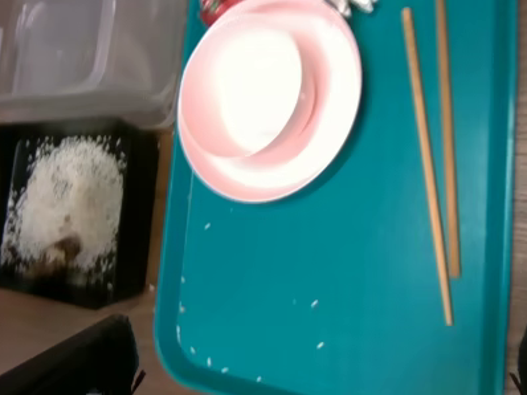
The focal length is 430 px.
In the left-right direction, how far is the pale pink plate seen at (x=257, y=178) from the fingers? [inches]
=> 2.4 inches left
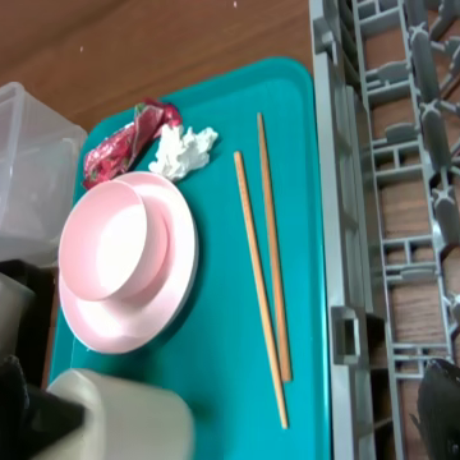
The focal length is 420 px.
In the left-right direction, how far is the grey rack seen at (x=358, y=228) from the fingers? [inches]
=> 3.3 inches right
